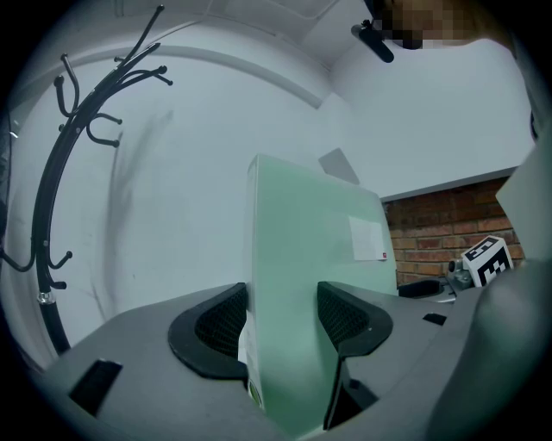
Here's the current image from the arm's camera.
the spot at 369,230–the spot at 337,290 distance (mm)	101
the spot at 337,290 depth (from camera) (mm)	72
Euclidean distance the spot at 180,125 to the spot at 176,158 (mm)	152
